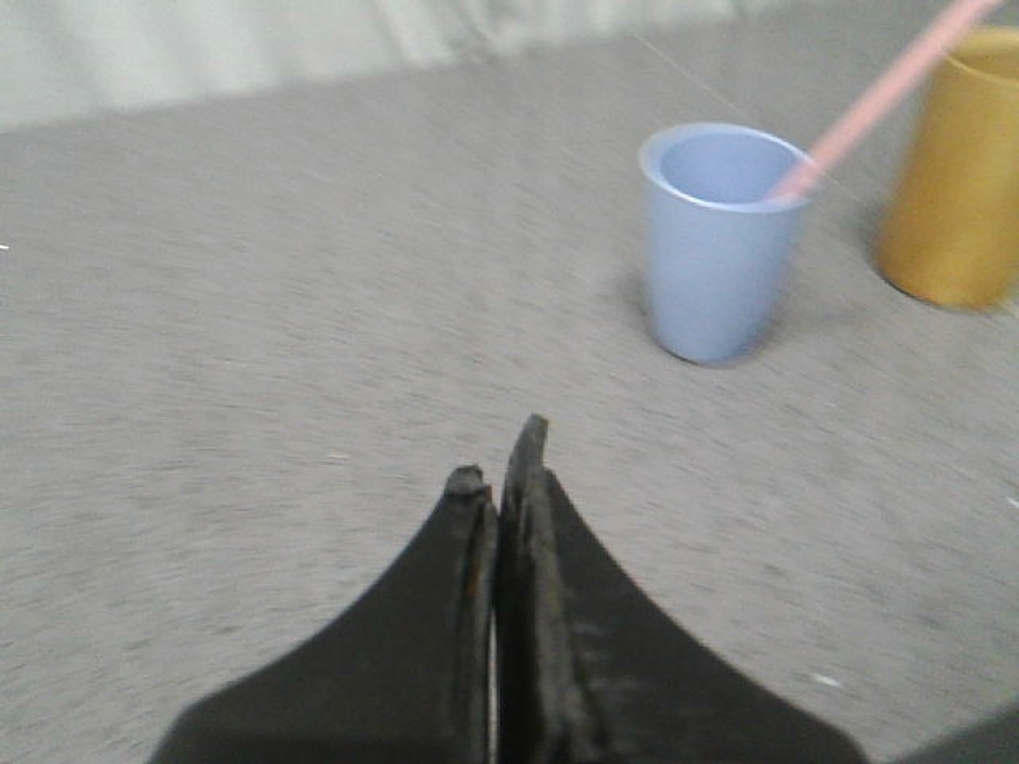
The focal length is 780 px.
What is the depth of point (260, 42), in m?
0.670
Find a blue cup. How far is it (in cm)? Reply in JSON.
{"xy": [720, 239], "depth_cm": 35.8}
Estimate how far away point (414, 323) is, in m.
0.452
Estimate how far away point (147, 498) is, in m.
0.360
